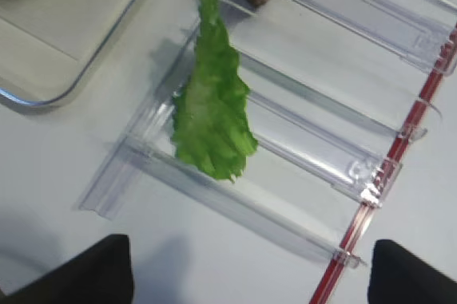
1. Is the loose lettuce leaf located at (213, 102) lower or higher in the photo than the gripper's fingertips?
higher
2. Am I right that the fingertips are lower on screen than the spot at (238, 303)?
no
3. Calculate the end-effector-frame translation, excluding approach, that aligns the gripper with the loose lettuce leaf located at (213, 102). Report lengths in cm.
2.3 to the left and 2.7 up
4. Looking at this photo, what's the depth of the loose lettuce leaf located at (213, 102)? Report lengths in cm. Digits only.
21.9
